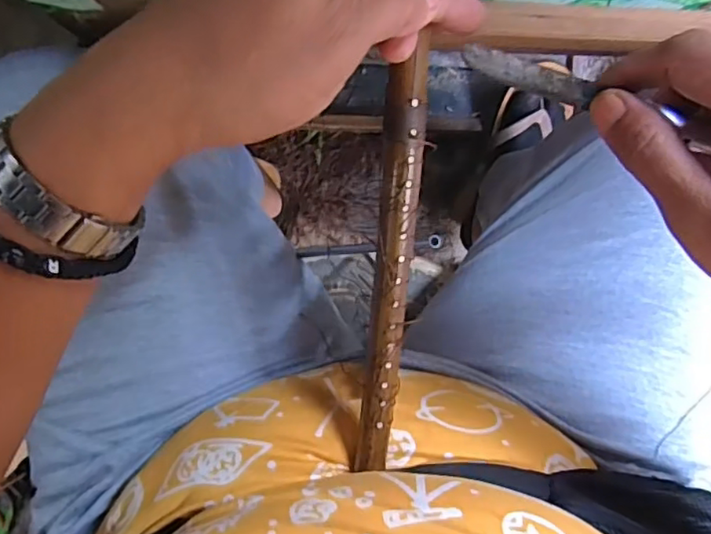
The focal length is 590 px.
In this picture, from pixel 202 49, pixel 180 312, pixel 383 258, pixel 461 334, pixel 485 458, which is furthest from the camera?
pixel 461 334

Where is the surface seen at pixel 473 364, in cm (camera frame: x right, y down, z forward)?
(8.0, 6.6, 40.1)

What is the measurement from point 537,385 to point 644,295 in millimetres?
92

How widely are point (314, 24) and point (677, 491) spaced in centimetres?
35.9

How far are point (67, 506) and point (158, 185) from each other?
0.686 ft

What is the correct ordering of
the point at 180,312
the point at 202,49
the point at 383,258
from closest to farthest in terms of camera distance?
the point at 202,49
the point at 383,258
the point at 180,312

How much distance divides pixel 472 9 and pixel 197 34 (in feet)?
0.435

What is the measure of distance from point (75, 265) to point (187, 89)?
0.067 metres

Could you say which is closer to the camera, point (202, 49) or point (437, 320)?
point (202, 49)

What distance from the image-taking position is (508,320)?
1.326ft

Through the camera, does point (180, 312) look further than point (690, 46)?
Yes

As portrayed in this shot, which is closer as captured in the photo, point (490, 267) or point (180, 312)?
point (180, 312)

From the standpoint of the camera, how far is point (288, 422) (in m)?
0.330

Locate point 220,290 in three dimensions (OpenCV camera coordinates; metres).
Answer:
(-0.087, 0.016, 0.385)

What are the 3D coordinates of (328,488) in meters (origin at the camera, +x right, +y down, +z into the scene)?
(-0.013, 0.103, 0.277)

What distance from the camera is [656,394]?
1.238 ft

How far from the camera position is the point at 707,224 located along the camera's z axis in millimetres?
204

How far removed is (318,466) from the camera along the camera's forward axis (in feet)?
1.046

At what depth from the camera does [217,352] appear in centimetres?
37.6

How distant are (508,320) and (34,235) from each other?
30.7 cm

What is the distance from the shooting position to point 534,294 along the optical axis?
0.405 meters

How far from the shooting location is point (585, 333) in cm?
38.5

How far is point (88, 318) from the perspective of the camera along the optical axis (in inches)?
14.16
